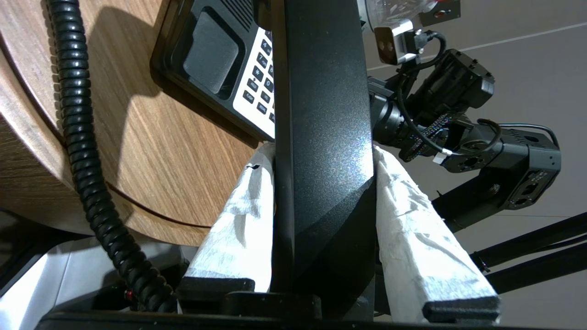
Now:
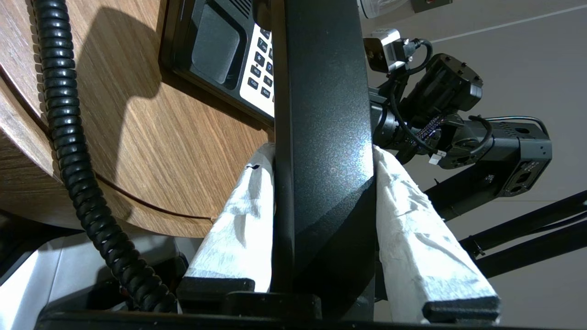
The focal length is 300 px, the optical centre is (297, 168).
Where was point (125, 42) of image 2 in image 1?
[139, 57]
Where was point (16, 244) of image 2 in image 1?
[27, 246]
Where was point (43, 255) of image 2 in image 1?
[52, 258]
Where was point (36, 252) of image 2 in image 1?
[46, 255]
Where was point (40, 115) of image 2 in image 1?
[56, 124]
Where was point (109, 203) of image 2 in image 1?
[117, 207]
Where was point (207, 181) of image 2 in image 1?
[213, 191]
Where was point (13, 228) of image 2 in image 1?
[25, 231]
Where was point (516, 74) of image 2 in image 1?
[525, 87]
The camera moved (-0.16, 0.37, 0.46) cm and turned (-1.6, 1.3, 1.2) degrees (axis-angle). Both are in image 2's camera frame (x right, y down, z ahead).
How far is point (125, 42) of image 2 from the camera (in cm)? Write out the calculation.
Match in image 1: (139, 57)
Lens distortion: small
With the camera's turn undone = (139, 57) rotated by (1.6, -1.3, -1.2) degrees = (126, 49)
Parallax in y = 49 - 42 = 7 px, too small to triangulate
Depth ≈ 21.1 cm
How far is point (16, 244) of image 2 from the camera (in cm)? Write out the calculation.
Match in image 1: (27, 246)
Lens distortion: small
With the camera's turn undone = (27, 246) rotated by (1.6, -1.3, -1.2) degrees = (18, 244)
Parallax in x = 18 - 16 = 2 px, too small to triangulate
Depth ≈ 46.5 cm
